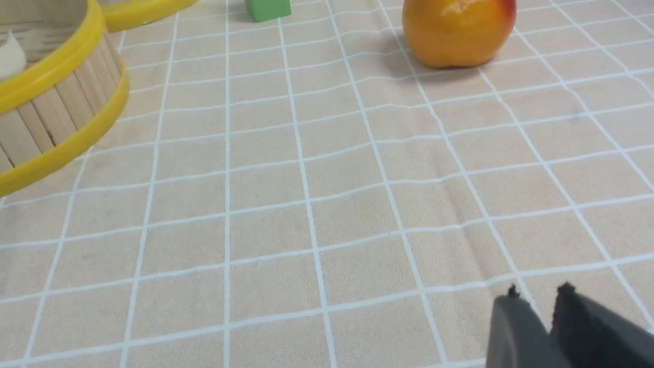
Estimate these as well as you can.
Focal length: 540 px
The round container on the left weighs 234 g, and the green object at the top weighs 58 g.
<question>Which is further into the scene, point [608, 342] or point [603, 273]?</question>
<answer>Point [603, 273].</answer>
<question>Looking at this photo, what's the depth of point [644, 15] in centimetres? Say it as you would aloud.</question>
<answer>Forty-five centimetres.</answer>
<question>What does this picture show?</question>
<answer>A beige surface with a grid of white lines, with a round yellow-rimmed container, a green object and a rounded orange-yellow object near its edges, and dark gripper tips at the bottom right.</answer>
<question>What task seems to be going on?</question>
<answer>The gripper may be about to handle one of the objects on the surface, but it isn't clear which.</answer>
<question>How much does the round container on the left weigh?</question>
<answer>234 g</answer>
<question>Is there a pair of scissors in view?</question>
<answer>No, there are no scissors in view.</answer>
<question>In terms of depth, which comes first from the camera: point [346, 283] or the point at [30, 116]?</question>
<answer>Point [346, 283].</answer>
